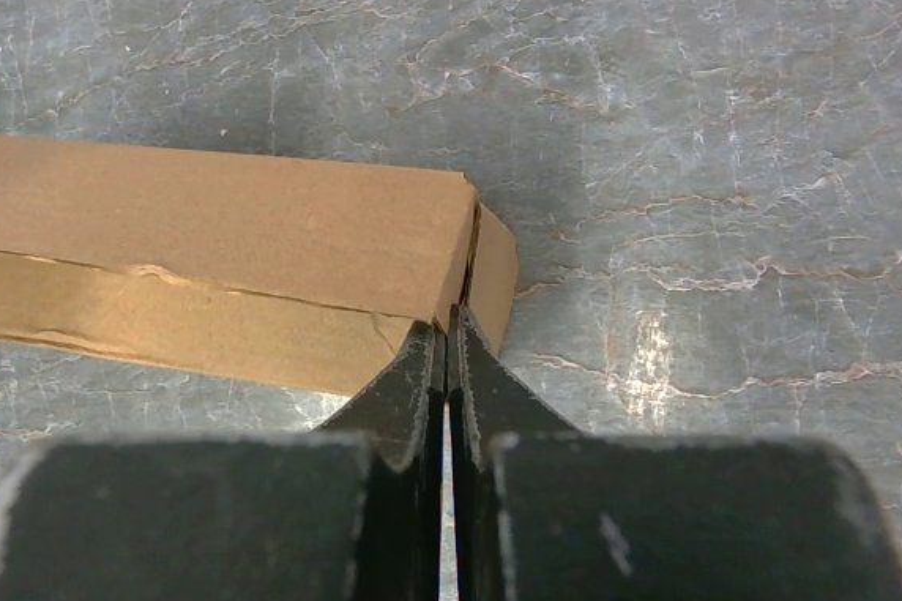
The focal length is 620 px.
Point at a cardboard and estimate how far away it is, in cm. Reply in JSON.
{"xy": [287, 272], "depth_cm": 13.8}
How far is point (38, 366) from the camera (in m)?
0.28
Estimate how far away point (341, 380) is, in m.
0.16
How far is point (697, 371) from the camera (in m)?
0.23
